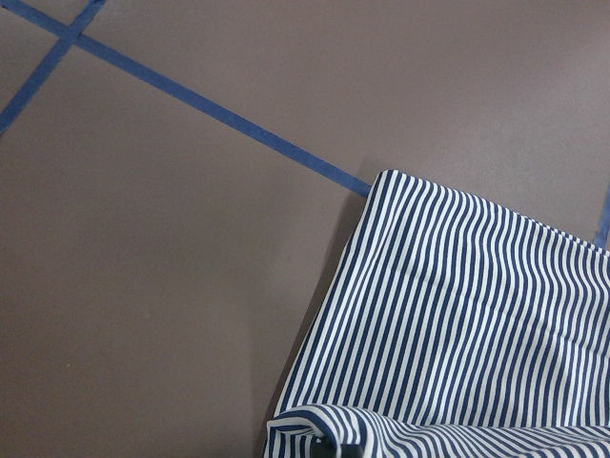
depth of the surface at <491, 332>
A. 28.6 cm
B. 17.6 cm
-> A
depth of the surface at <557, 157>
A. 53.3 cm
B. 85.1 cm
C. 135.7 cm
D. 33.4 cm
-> D
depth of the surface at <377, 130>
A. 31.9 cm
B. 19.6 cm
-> A
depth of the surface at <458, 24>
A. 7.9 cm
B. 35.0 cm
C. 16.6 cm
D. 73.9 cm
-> B
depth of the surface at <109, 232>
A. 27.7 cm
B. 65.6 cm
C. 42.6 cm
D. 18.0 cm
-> A
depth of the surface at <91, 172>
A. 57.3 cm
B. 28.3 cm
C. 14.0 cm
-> B
